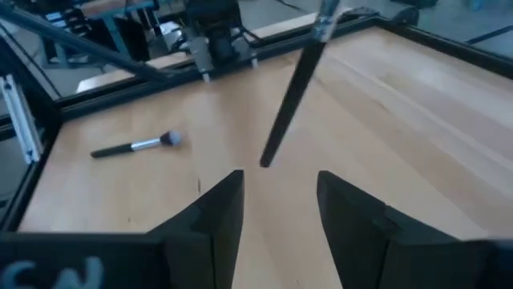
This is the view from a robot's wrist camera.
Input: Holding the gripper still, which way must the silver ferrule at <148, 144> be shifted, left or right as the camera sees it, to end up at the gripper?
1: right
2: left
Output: 1
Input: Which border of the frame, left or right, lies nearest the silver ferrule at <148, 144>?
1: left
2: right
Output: 1
